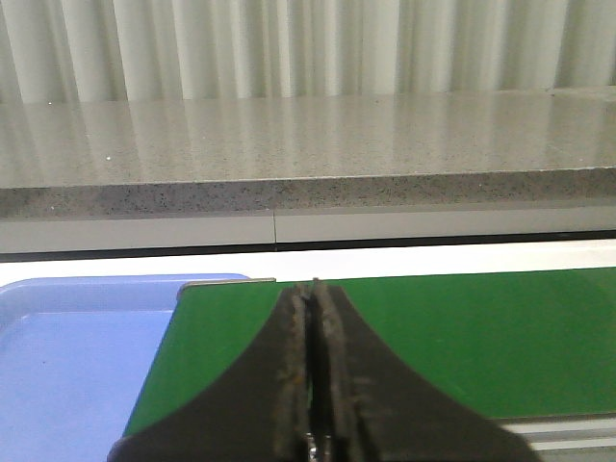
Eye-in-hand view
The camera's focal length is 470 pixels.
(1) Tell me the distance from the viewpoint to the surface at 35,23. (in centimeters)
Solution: approx. 98.2 centimeters
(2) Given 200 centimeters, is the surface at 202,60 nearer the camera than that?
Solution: yes
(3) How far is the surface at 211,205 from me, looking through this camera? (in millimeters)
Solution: approx. 549 millimeters
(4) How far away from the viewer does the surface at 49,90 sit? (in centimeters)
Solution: approx. 103.2 centimeters
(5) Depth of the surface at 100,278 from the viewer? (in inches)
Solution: approx. 18.3 inches
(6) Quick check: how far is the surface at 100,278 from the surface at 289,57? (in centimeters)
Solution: approx. 69.7 centimeters
